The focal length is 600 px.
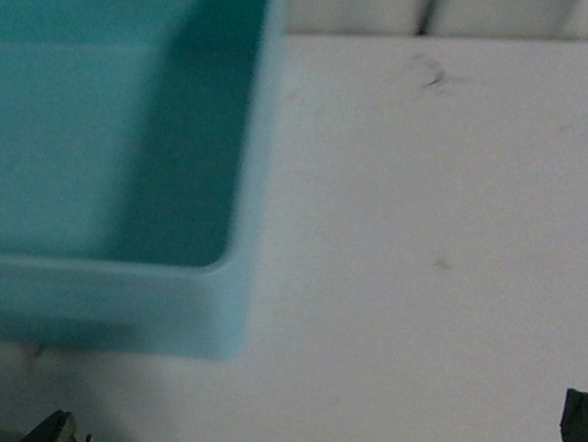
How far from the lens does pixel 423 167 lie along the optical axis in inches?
14.15

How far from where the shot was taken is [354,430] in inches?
10.68

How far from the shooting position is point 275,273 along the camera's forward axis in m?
0.318

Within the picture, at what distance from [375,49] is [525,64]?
0.095 m

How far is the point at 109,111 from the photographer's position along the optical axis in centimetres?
38.0

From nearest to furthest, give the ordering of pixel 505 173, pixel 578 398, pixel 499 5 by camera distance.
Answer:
pixel 578 398 → pixel 505 173 → pixel 499 5

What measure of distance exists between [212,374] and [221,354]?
1.3 cm

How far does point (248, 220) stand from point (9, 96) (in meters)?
0.246

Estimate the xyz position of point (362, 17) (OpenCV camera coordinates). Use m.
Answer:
(0.044, -0.133, 0.416)

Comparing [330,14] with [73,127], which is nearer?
[73,127]

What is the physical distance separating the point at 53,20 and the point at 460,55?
0.871 ft

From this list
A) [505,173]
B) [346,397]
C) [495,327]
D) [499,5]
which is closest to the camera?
[346,397]

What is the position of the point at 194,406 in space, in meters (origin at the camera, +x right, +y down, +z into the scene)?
(-0.047, 0.088, 0.276)

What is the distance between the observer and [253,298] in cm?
30.9

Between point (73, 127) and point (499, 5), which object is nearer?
point (73, 127)

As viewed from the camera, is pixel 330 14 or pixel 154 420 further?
pixel 330 14

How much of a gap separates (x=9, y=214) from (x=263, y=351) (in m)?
0.171

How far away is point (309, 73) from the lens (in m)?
0.404

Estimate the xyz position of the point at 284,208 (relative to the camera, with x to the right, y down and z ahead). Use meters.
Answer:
(-0.006, -0.007, 0.342)

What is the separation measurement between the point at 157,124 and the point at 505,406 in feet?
0.823

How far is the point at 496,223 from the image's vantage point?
33.8 cm

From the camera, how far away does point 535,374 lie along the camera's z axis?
28.8cm

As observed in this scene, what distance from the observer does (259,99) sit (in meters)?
0.250
